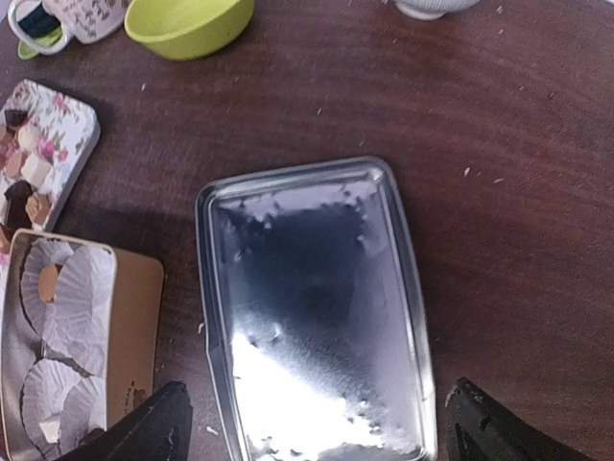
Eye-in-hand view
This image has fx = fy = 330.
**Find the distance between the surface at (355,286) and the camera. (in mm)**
The surface at (355,286) sits about 183mm away.

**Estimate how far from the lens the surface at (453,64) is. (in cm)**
It's 21.3cm away.

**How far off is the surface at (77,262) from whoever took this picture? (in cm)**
Maybe 18.8cm.

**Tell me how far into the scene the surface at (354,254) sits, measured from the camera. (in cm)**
18.7cm from the camera.

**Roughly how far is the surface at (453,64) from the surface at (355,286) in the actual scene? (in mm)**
Around 183mm.

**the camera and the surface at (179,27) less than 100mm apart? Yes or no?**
no

